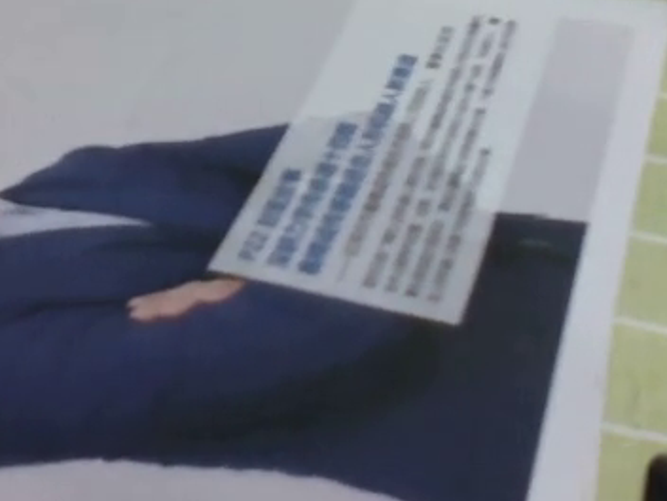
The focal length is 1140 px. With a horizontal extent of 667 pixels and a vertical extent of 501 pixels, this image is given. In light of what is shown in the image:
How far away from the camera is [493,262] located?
0.225 m

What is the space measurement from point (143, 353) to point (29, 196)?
0.173ft

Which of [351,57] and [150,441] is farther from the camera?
[351,57]

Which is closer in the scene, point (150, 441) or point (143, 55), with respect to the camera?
point (150, 441)

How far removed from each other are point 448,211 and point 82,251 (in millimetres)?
74

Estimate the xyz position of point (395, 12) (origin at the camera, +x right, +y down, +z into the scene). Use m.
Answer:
(0.015, -0.059, 0.286)

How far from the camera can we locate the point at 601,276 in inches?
8.82

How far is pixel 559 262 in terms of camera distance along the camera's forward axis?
0.226m

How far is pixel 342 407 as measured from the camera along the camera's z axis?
0.643 feet

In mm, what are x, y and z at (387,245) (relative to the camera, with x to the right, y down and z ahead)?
(11, -1, 227)

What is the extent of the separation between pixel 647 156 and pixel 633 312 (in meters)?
0.075

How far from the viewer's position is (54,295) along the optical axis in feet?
0.696

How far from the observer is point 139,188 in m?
0.237

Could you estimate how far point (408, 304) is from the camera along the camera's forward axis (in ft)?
0.706

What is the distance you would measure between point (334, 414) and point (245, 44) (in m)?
0.114

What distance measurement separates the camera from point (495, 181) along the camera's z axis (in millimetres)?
244

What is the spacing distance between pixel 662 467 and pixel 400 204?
12.8 cm

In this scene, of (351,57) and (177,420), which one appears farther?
(351,57)

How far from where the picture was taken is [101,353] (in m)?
0.202

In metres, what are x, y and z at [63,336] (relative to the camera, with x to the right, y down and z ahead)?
(-0.049, 0.016, 0.204)

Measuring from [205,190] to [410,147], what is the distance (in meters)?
0.046
